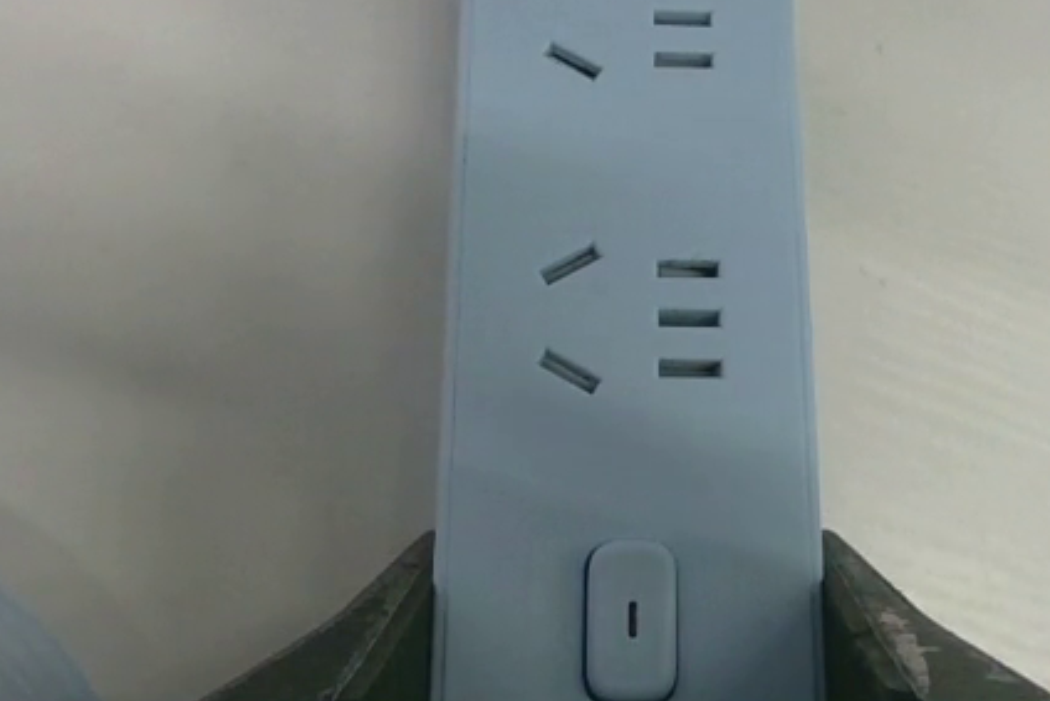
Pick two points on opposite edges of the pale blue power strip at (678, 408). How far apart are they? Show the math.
Real size: about 4.3 cm
Endpoints: (446, 408), (811, 408)
Apparent size = 811 - 446 = 365 px
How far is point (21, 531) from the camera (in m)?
0.14
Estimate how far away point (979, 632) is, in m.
0.17
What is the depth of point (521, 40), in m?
0.14
